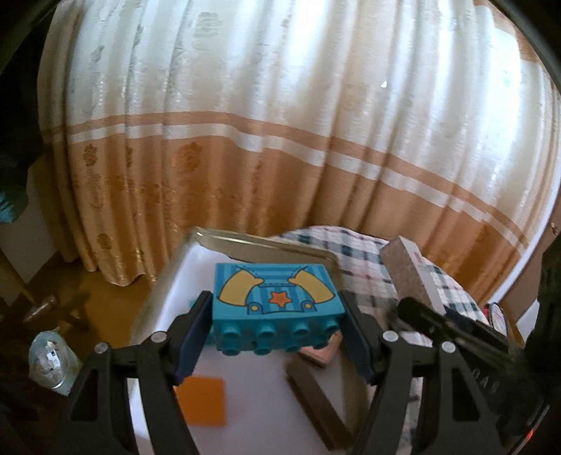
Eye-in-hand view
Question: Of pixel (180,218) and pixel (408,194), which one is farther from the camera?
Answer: pixel (180,218)

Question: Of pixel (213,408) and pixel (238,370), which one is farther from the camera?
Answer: pixel (238,370)

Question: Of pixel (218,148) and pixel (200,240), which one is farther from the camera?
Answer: pixel (218,148)

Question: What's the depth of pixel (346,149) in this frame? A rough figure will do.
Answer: Estimated at 0.40m.

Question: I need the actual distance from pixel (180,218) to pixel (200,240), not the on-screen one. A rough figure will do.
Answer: About 0.32m, straight-line.

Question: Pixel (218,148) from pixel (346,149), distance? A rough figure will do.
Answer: Straight line: 0.31m.

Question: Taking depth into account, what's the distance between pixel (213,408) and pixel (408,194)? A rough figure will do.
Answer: Close to 0.52m.

